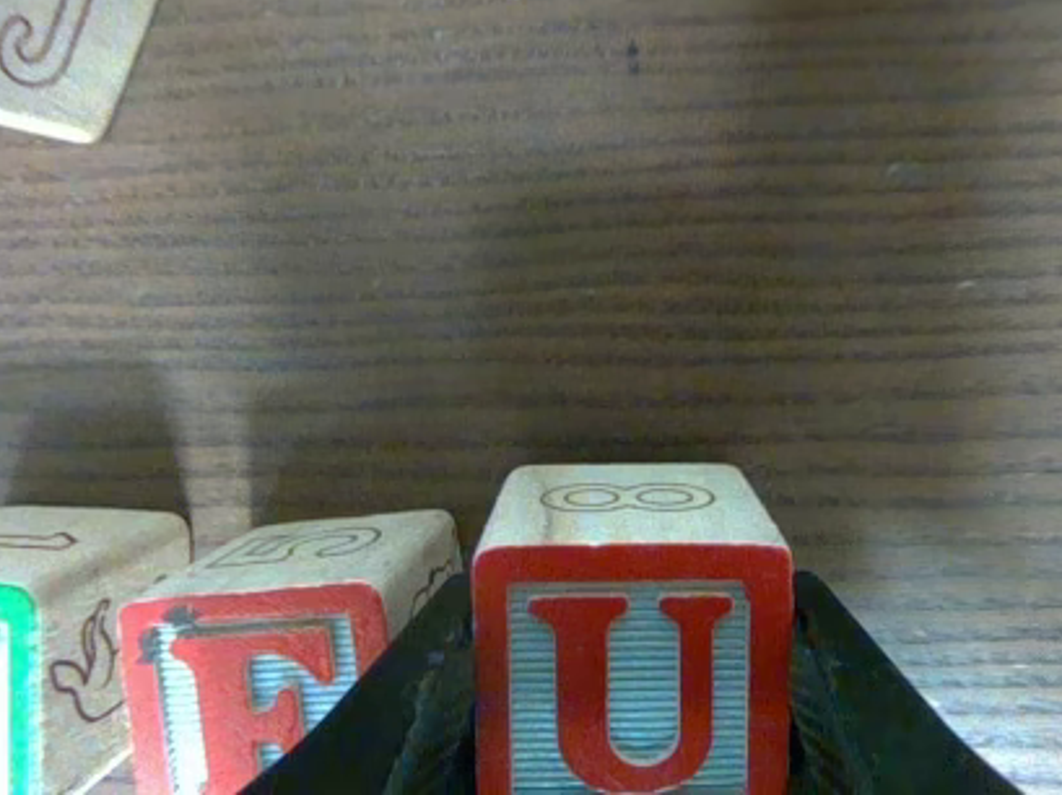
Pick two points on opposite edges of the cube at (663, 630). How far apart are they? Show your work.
True span ~ 2.9 cm
Edges: (476, 630), (790, 630)
Span in the image = 790 - 476 = 314 px
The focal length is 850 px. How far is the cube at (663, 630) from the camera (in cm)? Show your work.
Depth = focal length * true span / span in the image = 850 * 2.9 / 314 = 7.9 cm
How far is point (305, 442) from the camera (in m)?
0.12
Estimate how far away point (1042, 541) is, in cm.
11.2
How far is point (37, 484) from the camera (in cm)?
12.2
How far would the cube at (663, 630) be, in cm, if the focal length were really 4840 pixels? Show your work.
Depth = focal length * true span / span in the image = 4840 * 2.9 / 314 = 44.7 cm
